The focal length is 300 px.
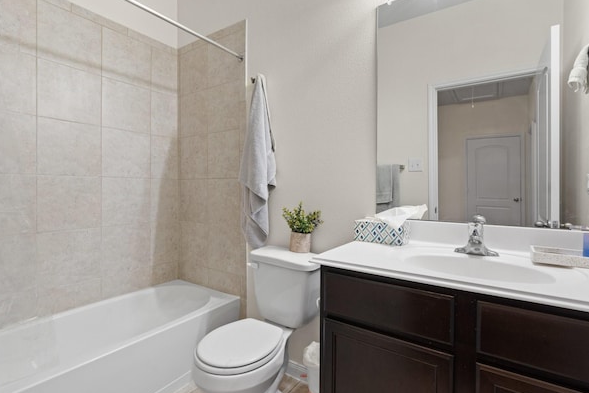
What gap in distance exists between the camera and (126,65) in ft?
6.83

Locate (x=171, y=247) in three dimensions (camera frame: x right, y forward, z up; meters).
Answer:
(-0.98, 2.41, -0.41)

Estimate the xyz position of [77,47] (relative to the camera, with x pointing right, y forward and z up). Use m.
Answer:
(-1.33, 1.83, 0.92)

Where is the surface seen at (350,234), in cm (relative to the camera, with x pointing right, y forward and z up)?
(30, 160, -20)

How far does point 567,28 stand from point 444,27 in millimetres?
430

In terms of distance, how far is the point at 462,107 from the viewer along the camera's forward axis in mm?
1320

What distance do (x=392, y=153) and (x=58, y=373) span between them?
1.72 metres

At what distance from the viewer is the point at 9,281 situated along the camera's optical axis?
87 centimetres

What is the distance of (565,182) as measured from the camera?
1.14 m

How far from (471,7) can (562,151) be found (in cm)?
70

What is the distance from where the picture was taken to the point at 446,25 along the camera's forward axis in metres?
1.34

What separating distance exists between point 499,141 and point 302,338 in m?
1.42

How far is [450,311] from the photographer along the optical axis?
0.86 meters

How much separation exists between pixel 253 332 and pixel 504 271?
3.57 feet

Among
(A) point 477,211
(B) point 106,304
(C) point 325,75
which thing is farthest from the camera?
(B) point 106,304

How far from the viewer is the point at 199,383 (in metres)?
1.23

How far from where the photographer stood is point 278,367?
4.42 feet

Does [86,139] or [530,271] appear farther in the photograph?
[86,139]

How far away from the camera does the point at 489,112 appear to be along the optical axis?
4.13 feet

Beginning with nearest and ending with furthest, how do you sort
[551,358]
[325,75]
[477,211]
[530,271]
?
1. [551,358]
2. [530,271]
3. [477,211]
4. [325,75]

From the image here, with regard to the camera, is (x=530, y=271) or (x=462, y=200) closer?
(x=530, y=271)

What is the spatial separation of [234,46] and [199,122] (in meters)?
0.60

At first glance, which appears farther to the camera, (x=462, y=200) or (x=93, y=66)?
(x=93, y=66)
